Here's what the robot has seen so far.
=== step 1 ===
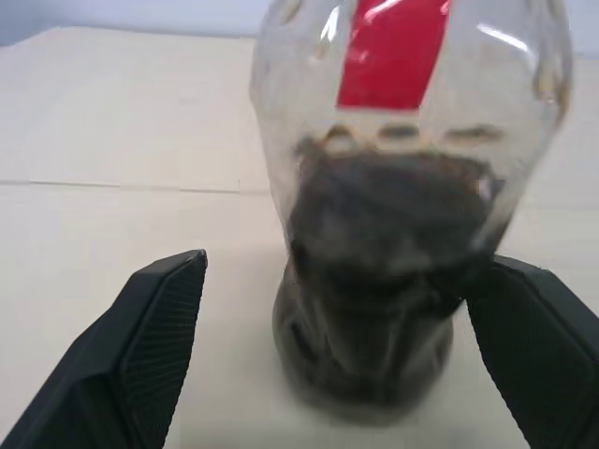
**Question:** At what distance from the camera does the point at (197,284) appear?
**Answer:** The z-distance from the camera to the point at (197,284) is 94 mm.

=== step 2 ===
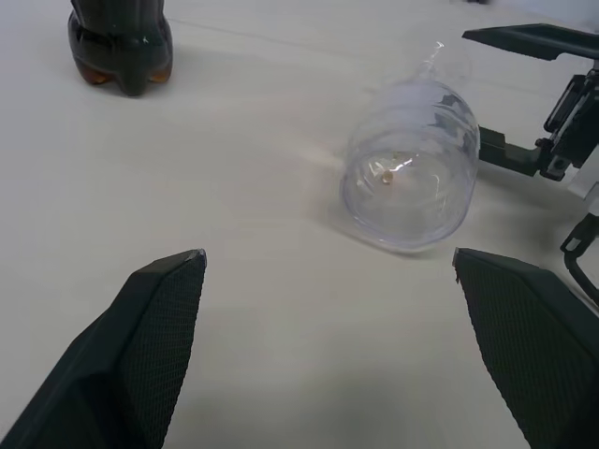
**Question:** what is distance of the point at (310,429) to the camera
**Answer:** Measured from the camera, the point at (310,429) is 112 mm away.

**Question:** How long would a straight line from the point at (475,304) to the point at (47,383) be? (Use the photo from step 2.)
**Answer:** Between the point at (475,304) and the point at (47,383), the distance is 91 mm.

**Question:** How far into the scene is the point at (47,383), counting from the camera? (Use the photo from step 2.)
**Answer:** From the lens, the point at (47,383) is about 58 mm away.

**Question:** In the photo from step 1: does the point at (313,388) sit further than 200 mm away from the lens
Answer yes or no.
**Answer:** no

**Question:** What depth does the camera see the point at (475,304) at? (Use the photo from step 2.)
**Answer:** The point at (475,304) has a depth from the camera of 92 mm.

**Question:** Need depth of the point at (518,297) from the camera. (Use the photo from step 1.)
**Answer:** The point at (518,297) sits 73 mm from the camera.

